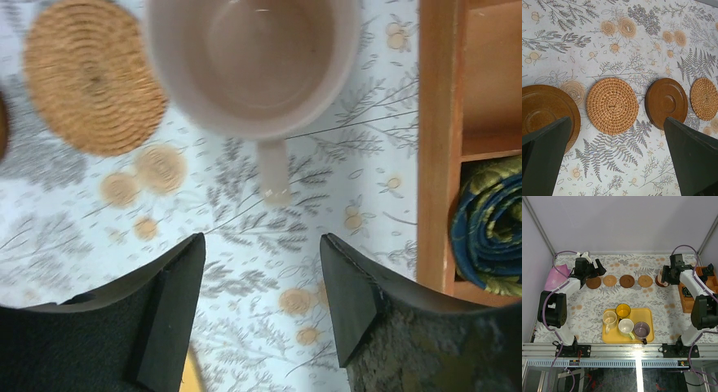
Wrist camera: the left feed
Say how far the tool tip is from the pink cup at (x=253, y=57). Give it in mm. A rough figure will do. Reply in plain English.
128 mm.

